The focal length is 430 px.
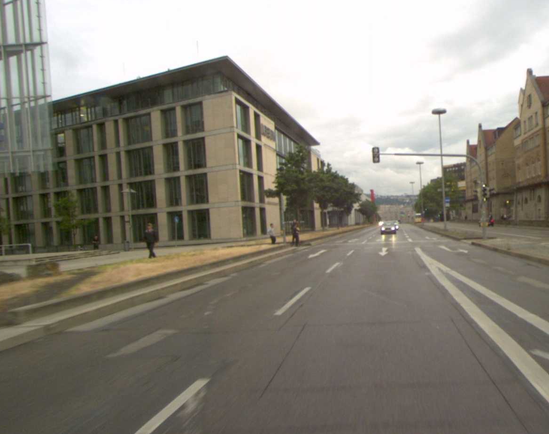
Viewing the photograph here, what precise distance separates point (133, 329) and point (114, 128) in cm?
5226

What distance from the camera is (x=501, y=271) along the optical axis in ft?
35.9

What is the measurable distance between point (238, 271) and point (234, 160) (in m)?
30.2

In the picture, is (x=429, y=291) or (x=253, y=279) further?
(x=253, y=279)

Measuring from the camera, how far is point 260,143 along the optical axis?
51.4 meters

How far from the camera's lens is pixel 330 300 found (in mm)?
8995

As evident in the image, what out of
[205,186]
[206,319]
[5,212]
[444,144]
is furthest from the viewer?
[5,212]

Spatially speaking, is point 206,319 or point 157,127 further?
point 157,127

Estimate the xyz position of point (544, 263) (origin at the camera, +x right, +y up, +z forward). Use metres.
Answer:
(8.26, -1.42, 11.56)

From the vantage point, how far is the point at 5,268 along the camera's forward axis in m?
28.6

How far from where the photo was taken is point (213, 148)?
151 feet

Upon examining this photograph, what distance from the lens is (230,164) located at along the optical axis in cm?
4471

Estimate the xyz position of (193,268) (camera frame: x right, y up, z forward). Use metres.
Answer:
(-2.26, -1.60, 14.02)

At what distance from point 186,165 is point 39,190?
2555 centimetres

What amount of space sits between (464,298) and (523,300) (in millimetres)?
1130

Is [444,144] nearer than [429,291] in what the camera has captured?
No

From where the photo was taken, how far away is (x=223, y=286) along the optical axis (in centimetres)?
1228

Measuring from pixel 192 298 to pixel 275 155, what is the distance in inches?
1869

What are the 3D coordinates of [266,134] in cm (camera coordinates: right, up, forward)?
(-39, 985, 5345)

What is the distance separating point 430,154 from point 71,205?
39381 mm

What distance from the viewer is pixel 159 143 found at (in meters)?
50.7

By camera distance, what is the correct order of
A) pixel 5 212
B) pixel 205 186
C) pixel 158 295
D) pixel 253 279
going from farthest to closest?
pixel 5 212, pixel 205 186, pixel 253 279, pixel 158 295

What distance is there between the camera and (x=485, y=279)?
10.0 m
